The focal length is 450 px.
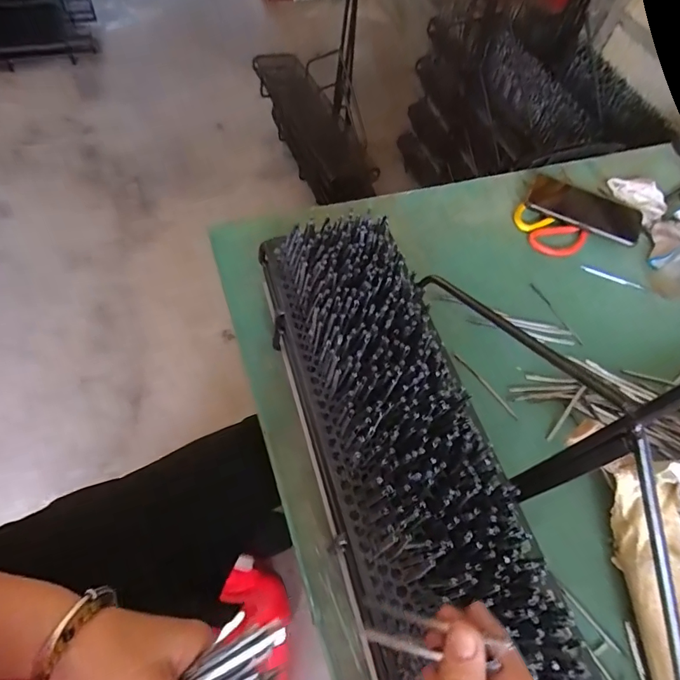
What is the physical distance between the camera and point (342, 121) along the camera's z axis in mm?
1391

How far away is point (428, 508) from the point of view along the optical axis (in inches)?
12.32

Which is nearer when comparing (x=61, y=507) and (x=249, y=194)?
(x=61, y=507)

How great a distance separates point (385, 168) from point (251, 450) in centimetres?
141.0

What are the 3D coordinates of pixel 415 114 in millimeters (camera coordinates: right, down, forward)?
(255, -765, 1522)

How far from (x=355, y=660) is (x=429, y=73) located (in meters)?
1.514

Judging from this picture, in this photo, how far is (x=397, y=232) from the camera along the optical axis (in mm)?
593

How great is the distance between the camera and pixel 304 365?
1.350ft

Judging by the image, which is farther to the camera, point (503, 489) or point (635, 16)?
point (635, 16)

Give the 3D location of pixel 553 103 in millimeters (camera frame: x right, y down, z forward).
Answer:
(481, -531, 1012)

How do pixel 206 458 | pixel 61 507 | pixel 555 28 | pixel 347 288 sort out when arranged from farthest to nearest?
pixel 555 28
pixel 206 458
pixel 61 507
pixel 347 288

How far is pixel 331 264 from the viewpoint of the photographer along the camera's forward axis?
1.381ft

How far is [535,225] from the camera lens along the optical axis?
65.9cm

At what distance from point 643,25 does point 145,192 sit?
142.8cm

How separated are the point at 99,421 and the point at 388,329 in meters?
0.977

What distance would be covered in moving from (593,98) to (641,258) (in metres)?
0.616

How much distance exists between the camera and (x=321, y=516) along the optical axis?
0.408 metres

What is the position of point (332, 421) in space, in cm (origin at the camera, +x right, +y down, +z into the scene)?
(-0.6, 7.0, 38.5)

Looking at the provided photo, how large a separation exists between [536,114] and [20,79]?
171.5 cm

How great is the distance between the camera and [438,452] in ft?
1.098

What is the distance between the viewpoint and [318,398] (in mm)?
396

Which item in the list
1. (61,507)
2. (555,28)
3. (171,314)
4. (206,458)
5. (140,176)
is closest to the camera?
(61,507)

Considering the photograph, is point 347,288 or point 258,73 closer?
point 347,288
